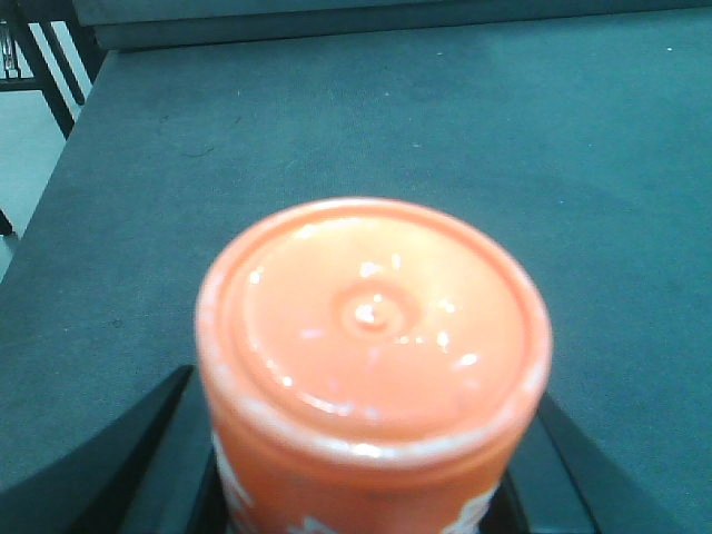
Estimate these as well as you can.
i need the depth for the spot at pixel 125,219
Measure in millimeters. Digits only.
603
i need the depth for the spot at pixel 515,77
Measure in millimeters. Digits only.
739
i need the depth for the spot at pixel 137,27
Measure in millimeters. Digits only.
821
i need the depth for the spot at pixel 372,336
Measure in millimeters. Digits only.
78
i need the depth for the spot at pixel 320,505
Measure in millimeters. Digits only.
72
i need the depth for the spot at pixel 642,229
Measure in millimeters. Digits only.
533
